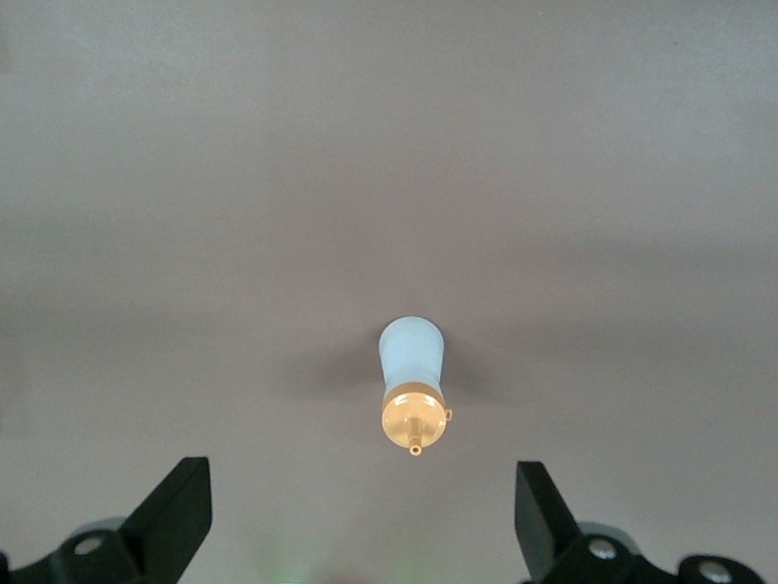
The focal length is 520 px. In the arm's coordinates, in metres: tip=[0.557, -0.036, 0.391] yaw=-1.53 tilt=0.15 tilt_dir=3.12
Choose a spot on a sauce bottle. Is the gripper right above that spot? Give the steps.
Sauce bottle: at (412, 377)
Going straight down, the gripper lands at: (390, 241)
Error right in the image: about 0.019 m
Error up in the image: about -0.096 m
Image right, in the arm's axes = (cos(yaw), sin(yaw)) = (cos(-1.53), sin(-1.53)) = (0.041, -0.999)
Image up, in the arm's axes = (-sin(yaw), cos(yaw)) = (0.999, 0.041)
Move = error right * image right + error up * image up = 0.019 * (0.041, -0.999) + (-0.096) * (0.999, 0.041) = (-0.095, -0.023) m
Goal = tip + move = (0.557, -0.036) + (-0.095, -0.023) = (0.462, -0.059) m
Length of the move = sqrt((-0.095)^2 + (-0.023)^2) = 0.098 m
Lined up (within 0.02 m)? 0.098 >= 0.02, so no
